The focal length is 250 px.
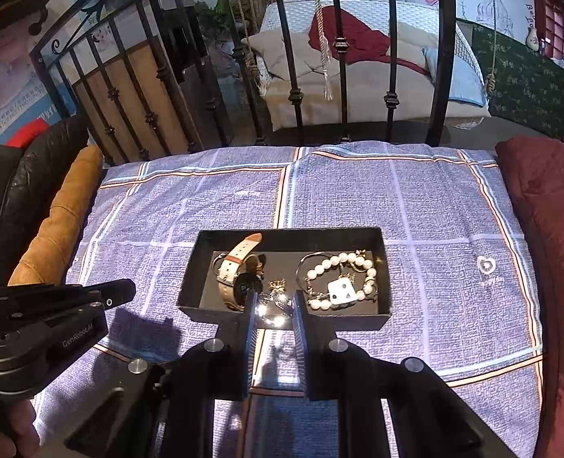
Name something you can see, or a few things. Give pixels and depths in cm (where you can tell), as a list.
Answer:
- small gold charm (278, 285): 26.1 cm
- shiny silver ring (272, 310)
- pearl bracelet (335, 260)
- maroon cushion (556, 255)
- black open box (385, 271): 21.9 cm
- tan-strapped watch (235, 271): 21.7 cm

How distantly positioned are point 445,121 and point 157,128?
1.147 meters

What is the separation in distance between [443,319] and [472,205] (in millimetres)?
172

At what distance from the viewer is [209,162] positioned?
0.424 meters

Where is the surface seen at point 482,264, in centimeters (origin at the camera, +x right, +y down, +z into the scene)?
(23.6, 4.1, 22.3)

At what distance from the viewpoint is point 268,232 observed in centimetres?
26.1

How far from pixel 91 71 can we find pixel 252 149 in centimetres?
68.6

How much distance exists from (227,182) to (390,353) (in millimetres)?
317

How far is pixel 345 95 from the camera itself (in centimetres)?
50.5

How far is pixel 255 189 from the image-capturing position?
34.3 cm

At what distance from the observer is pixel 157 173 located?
1.385 ft

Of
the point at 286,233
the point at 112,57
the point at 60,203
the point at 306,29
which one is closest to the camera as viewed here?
the point at 286,233

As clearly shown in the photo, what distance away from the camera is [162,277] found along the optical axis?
284mm

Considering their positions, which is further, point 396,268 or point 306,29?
point 306,29

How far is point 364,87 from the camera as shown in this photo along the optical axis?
89.8 cm

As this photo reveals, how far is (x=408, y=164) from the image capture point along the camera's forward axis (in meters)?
0.343

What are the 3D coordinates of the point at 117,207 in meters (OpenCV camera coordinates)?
(-0.293, -0.040, 0.378)

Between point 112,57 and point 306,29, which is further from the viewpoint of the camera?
point 306,29
